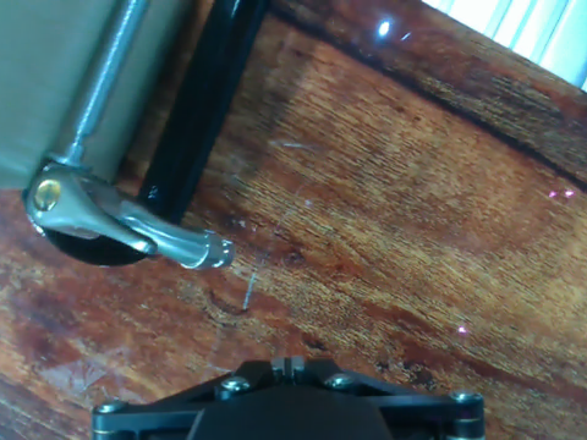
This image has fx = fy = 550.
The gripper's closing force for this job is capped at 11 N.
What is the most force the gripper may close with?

The gripper may close with at most 11 N.

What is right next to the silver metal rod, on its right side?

A shiny black bar is next to the silver rod.

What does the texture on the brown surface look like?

Streaky grain with some scratches

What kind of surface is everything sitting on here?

A reddish-brown wooden surface

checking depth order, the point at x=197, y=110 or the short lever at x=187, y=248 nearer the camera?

short lever

